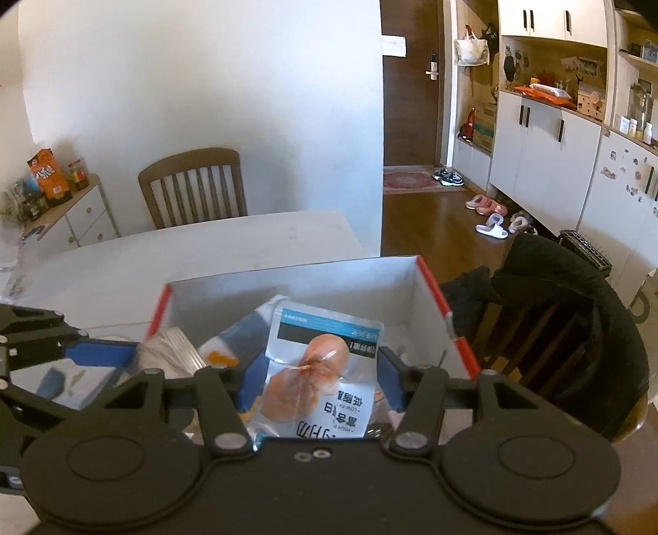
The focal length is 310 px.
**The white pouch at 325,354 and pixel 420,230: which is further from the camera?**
pixel 420,230

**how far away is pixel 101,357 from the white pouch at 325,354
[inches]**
about 5.6 in

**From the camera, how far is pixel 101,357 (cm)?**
about 15.2 cm

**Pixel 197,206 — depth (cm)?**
about 123.9 cm

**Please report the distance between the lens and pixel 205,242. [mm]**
about 572 mm

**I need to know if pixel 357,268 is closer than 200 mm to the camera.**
nope

